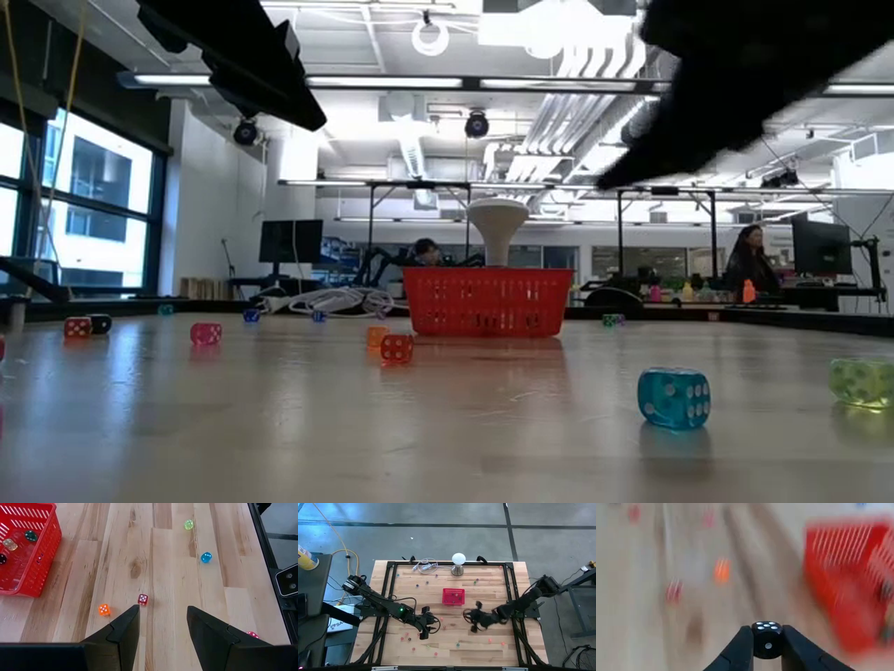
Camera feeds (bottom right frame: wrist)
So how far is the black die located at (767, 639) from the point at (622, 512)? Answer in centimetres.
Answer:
about 35.9 cm
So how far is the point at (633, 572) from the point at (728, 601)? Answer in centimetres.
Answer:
about 12.7 cm
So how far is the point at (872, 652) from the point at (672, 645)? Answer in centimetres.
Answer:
about 19.8 cm
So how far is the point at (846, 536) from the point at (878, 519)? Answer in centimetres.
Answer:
about 4.2 cm
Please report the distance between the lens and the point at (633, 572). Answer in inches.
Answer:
about 10.8 in
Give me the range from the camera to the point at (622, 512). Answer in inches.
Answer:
about 14.0 in
